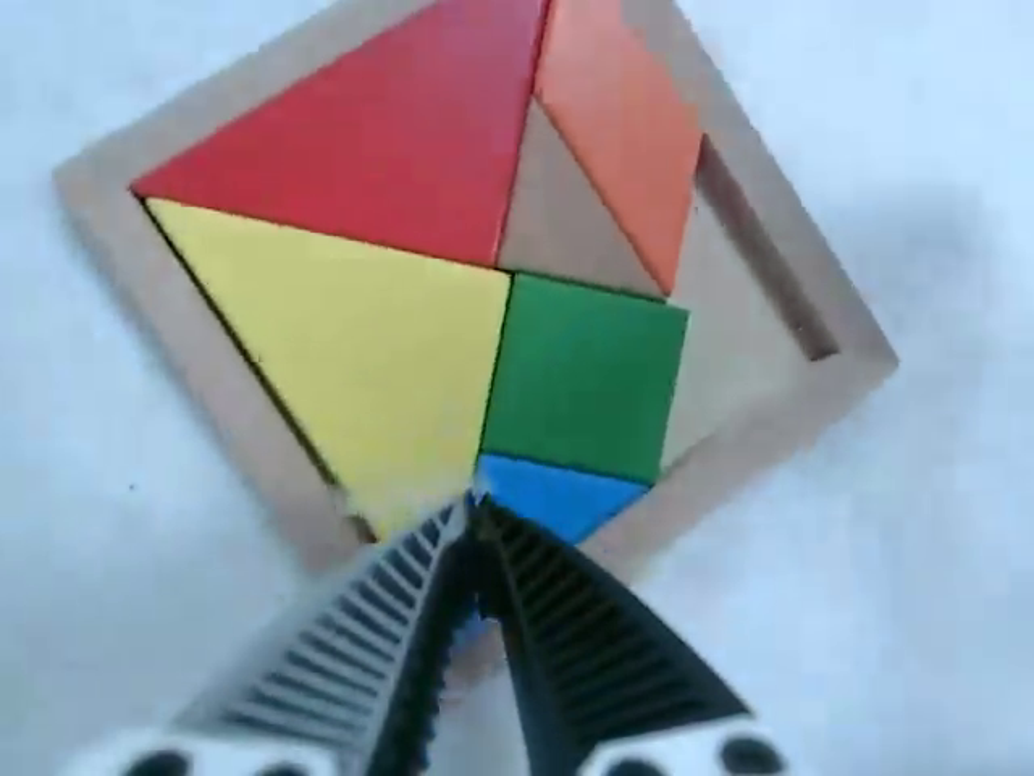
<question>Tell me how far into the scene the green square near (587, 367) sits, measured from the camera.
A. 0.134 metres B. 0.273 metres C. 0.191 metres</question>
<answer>A</answer>
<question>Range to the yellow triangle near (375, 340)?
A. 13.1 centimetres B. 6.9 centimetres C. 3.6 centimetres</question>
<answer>A</answer>
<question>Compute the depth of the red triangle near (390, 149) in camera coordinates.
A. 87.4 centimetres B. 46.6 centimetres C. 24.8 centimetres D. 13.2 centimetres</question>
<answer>D</answer>
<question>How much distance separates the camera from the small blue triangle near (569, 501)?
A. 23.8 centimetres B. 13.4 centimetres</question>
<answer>B</answer>
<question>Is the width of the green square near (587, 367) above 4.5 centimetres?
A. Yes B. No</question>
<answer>B</answer>
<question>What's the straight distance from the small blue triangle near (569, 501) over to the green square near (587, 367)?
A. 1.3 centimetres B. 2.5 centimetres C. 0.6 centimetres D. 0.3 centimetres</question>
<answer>B</answer>
